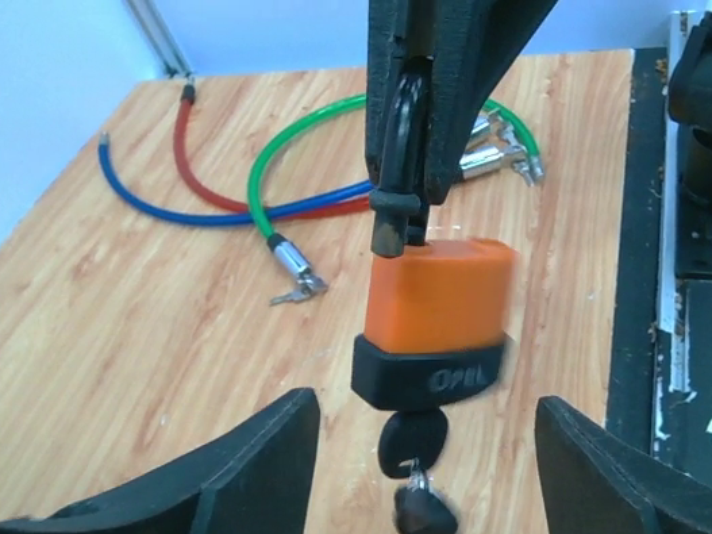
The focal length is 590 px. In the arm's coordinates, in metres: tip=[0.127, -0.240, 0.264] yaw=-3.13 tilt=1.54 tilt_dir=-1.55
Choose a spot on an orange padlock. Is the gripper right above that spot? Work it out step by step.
Orange padlock: at (434, 314)
Going straight down, the gripper lands at: (421, 406)
Offset right in the image ~ 0.007 m
Offset up in the image ~ 0.015 m
Image right, in the arm's axes = (cos(yaw), sin(yaw)) = (cos(-3.13), sin(-3.13)) = (-1.000, -0.012)
Image up, in the arm's axes = (-sin(yaw), cos(yaw)) = (0.012, -1.000)
Move = offset right * image right + offset up * image up = 0.007 * (-1.000, -0.012) + 0.015 * (0.012, -1.000) = (-0.007, -0.015) m
Target = tip + move = (0.127, -0.240) + (-0.007, -0.015) = (0.120, -0.255) m
Distance to move = sqrt((-0.007)**2 + (-0.015)**2) = 0.017 m
Lined up (within 0.02 m)? 0.017 < 0.02, so yes
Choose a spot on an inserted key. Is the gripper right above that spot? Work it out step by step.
Inserted key: at (412, 441)
Going straight down, the gripper lands at: (421, 406)
Offset right in the image ~ -0.006 m
Offset up in the image ~ -0.002 m
Image right, in the arm's axes = (cos(yaw), sin(yaw)) = (cos(-3.13), sin(-3.13)) = (-1.000, -0.012)
Image up, in the arm's axes = (-sin(yaw), cos(yaw)) = (0.012, -1.000)
Move = offset right * image right + offset up * image up = -0.006 * (-1.000, -0.012) + (-0.002) * (0.012, -1.000) = (0.006, 0.002) m
Target = tip + move = (0.127, -0.240) + (0.006, 0.002) = (0.133, -0.238) m
Distance to move = sqrt(0.006**2 + 0.002**2) = 0.006 m
Lined up (within 0.02 m)? 0.006 < 0.02, so yes
